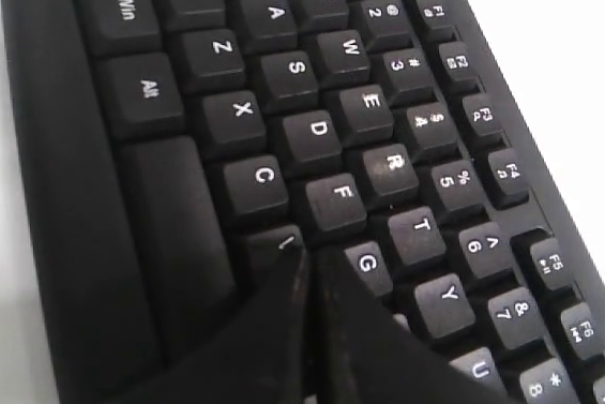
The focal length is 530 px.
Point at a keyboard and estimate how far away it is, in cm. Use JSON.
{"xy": [290, 189], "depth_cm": 13.7}
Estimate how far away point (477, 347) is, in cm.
13.6
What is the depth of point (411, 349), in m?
0.074
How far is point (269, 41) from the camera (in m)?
0.149
